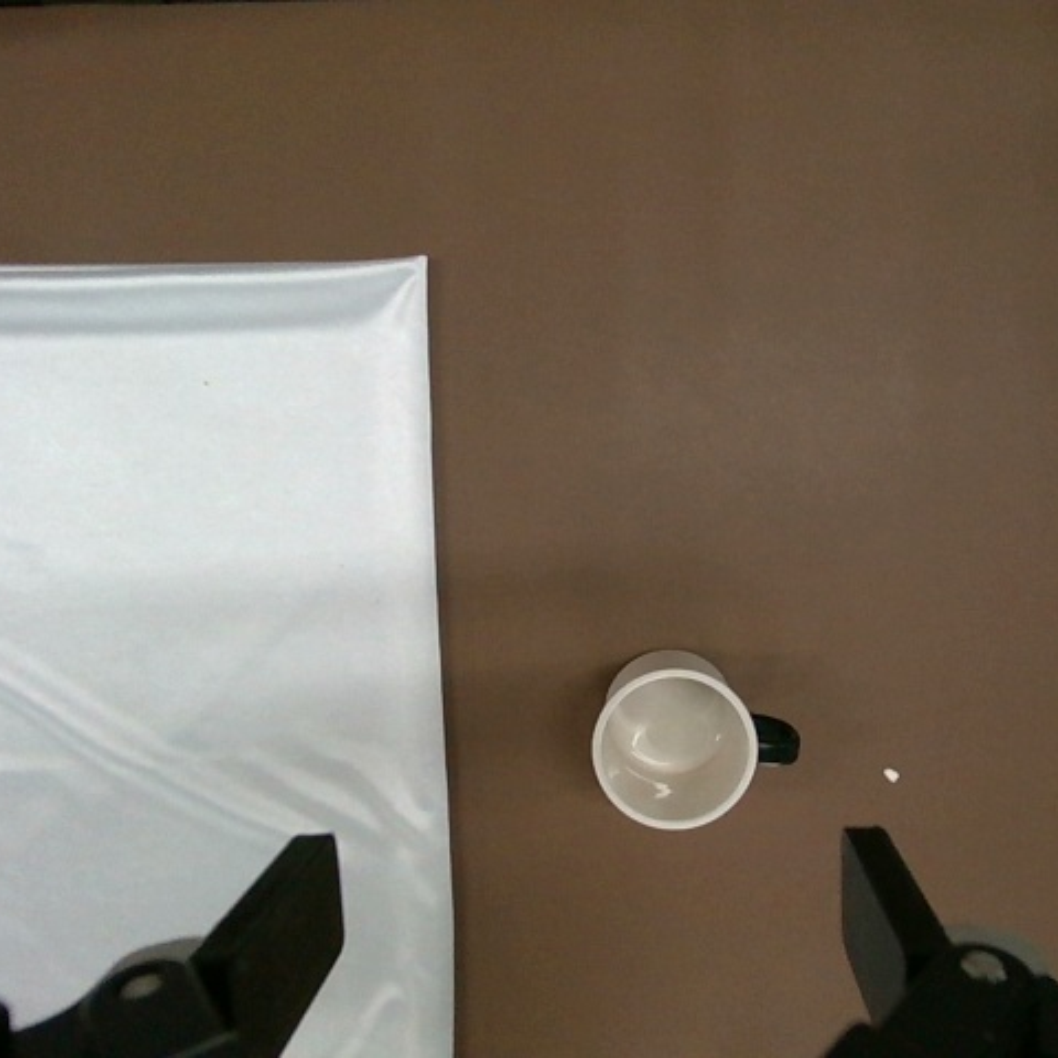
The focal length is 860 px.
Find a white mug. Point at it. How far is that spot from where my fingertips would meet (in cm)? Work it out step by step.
Where the fingertips would meet: at (592, 843), depth ≈ 16.4 cm
White mug: at (675, 743), depth ≈ 57.6 cm
Ahead = object depth - fingertip depth = 57.6 - 16.4 = 41.2 cm
Right of the fingertips ≈ 2.9 cm
Down from the fingertips ≈ 8.3 cm
Total distance = sqrt(ahead^2 + right^2 + down^2) = sqrt(41.2^2 + 2.9^2 + 8.3^2) = 42.1 cm
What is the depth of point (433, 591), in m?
0.569
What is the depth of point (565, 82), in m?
0.555
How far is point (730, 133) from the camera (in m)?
0.558
